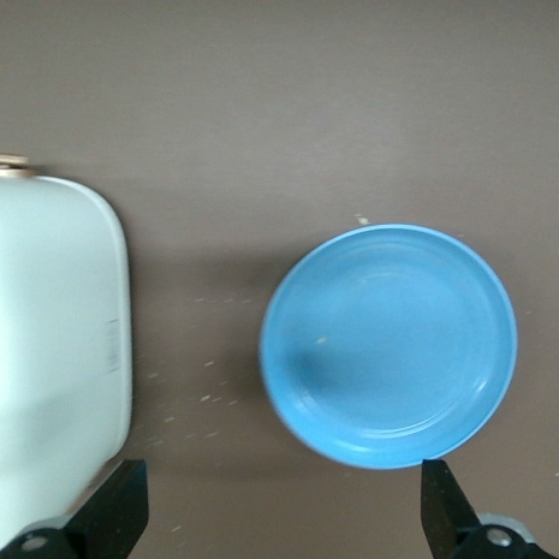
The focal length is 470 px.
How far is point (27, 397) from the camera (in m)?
0.232
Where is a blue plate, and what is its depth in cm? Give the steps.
Position in the image: (388, 344)
Opposite edges: (266, 387), (511, 305)
Size in the image = √((511 − 266)² + (387 − 305)²) = 258 px
Physical size ≈ 20.0 cm
Depth = focal length × physical size ÷ size in the image = 470 × 20.0 ÷ 258 = 36.4 cm
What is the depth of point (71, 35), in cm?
33.3
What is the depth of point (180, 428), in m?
0.394
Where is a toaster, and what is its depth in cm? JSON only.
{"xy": [25, 361], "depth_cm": 22.9}
